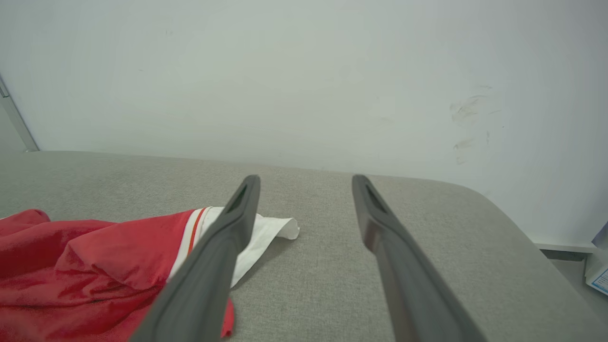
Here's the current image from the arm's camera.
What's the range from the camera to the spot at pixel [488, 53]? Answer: Around 0.478 meters.
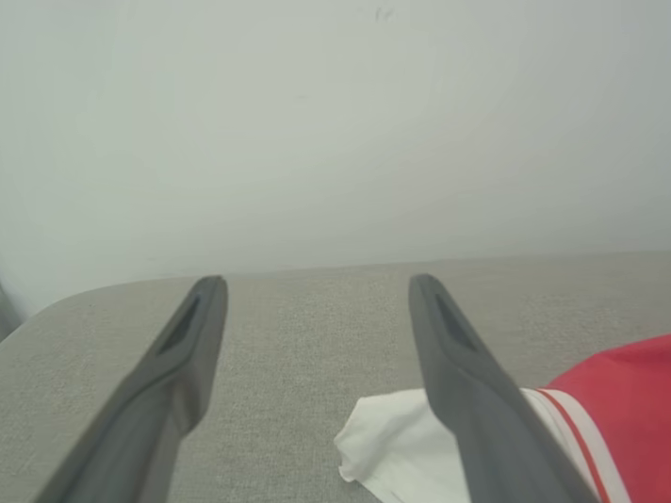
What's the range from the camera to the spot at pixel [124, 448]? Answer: Around 0.065 meters.
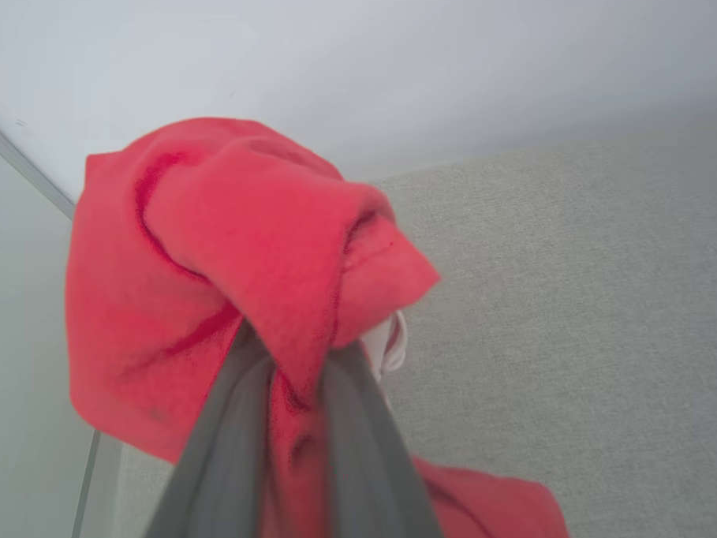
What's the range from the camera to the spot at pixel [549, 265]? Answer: Around 0.336 meters.
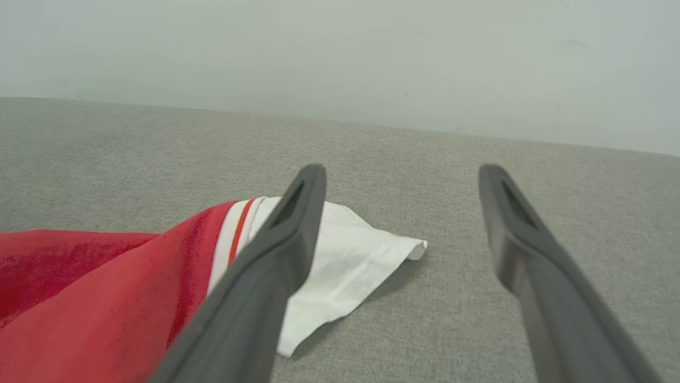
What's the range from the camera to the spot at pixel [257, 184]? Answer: Around 0.346 meters.
